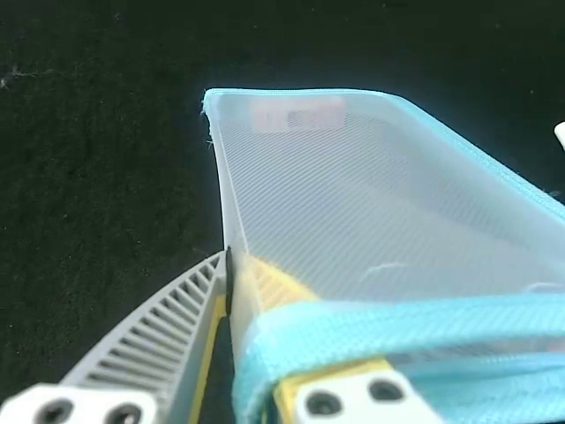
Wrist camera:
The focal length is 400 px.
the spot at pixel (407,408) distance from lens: 0.070 metres
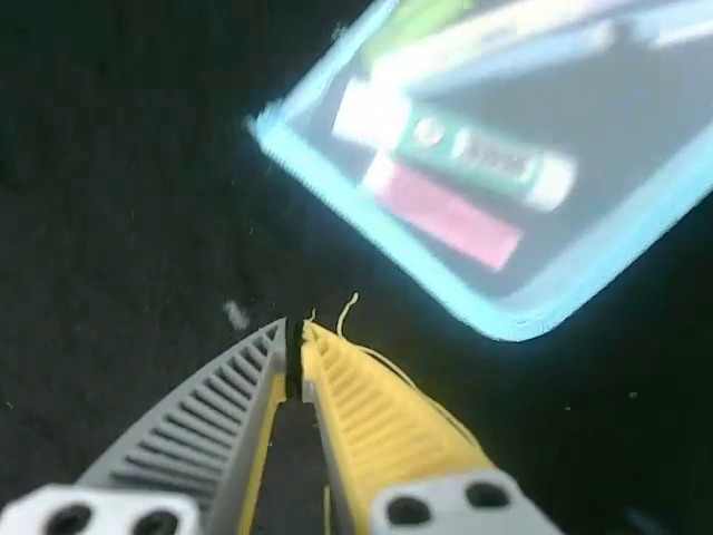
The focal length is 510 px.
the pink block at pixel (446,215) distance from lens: 0.186 metres
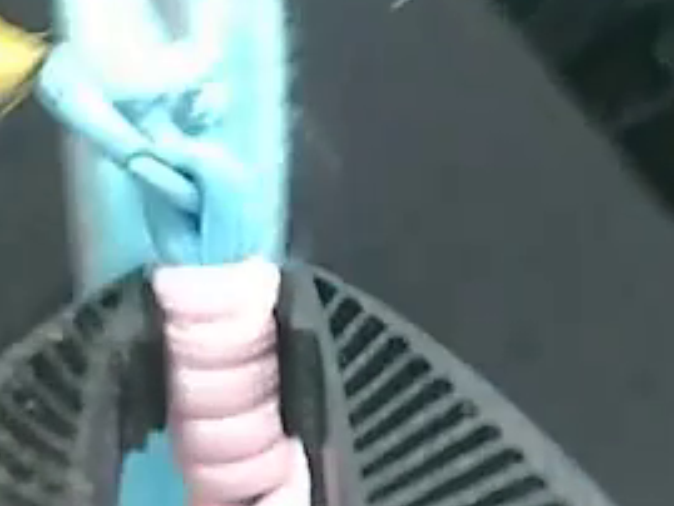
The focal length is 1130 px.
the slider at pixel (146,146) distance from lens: 0.137 metres
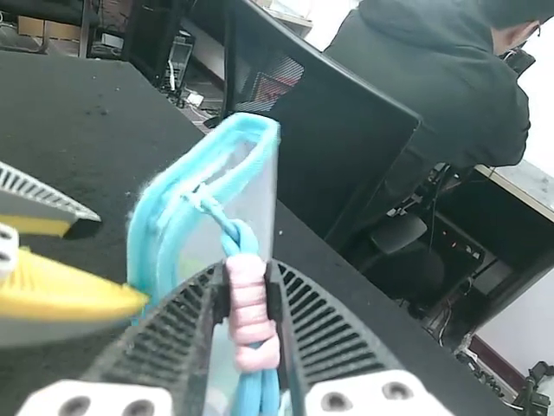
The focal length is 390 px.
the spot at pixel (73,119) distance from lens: 0.485 metres
